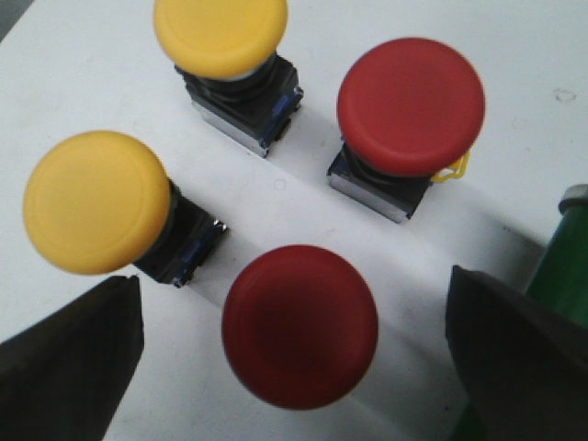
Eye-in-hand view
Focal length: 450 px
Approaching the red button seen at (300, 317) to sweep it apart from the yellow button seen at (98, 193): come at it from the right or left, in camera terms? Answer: Left.
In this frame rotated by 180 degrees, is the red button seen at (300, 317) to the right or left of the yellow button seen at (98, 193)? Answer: Left.
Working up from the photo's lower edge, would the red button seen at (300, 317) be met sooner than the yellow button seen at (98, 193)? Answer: Yes.
